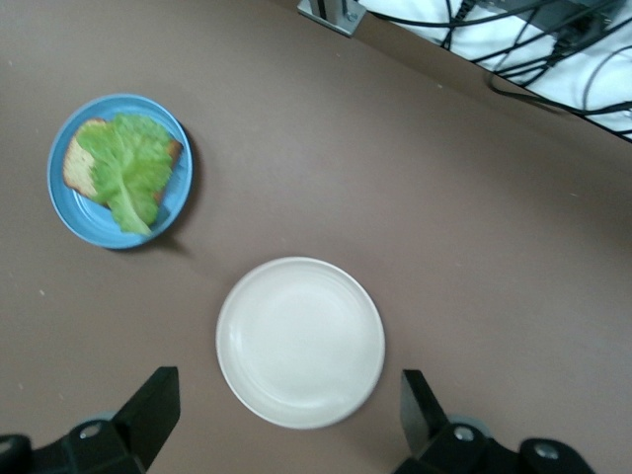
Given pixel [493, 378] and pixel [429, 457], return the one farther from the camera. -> pixel [493, 378]
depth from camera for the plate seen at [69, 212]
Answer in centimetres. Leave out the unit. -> 49.5
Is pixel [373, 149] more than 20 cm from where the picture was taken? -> yes
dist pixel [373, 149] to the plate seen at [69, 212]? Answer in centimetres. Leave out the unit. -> 40.2
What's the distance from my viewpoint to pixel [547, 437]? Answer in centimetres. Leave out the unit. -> 43.4
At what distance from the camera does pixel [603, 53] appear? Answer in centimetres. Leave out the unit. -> 44.2
